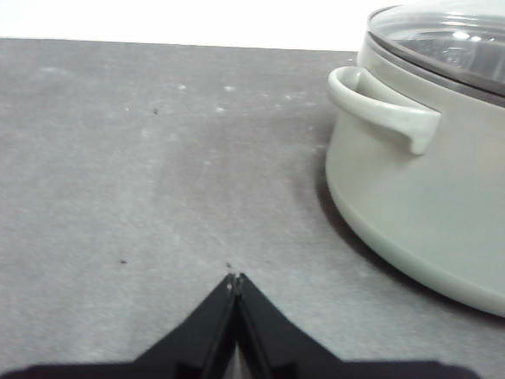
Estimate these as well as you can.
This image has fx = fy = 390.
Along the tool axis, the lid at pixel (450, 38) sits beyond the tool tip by 25 cm.
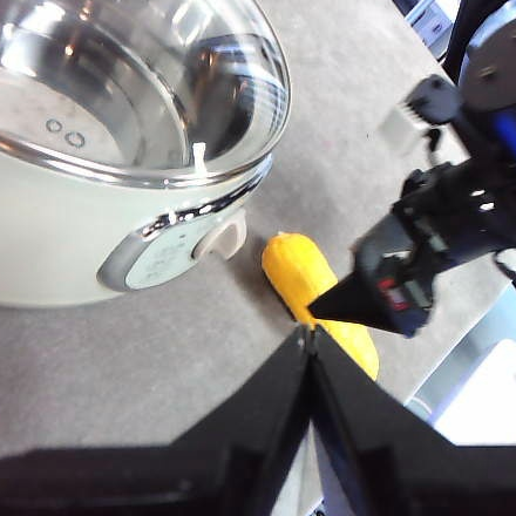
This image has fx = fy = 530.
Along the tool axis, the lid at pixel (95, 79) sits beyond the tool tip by 28 cm.
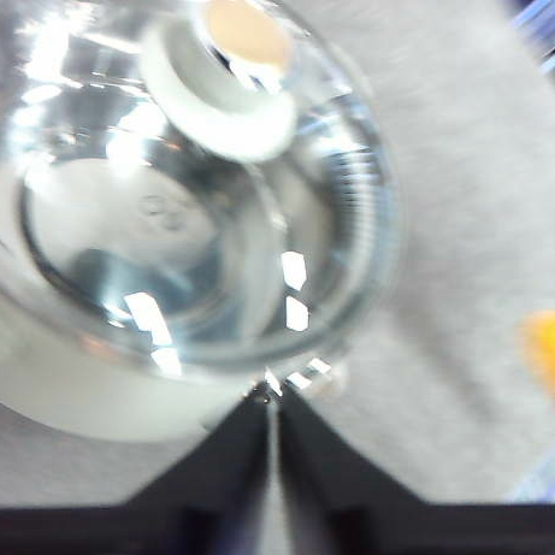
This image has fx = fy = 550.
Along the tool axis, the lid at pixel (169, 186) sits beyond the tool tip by 27 cm.
